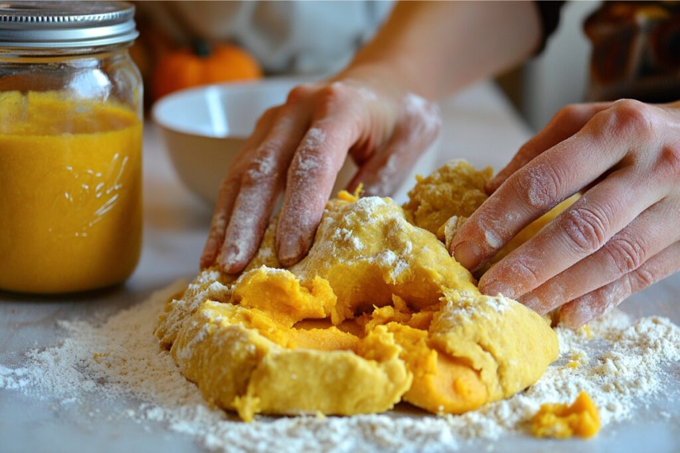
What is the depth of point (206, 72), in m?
0.789
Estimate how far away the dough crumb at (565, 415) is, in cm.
33.0
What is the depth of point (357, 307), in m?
0.354
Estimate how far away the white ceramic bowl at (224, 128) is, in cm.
61.3
